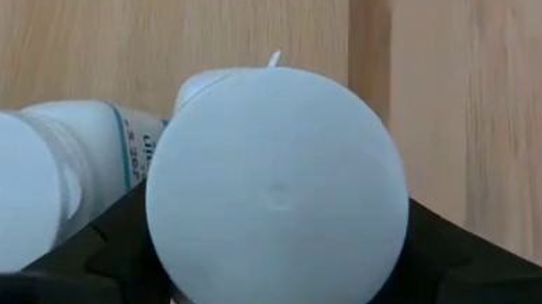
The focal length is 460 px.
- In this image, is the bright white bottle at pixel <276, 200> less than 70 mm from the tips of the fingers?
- Yes.
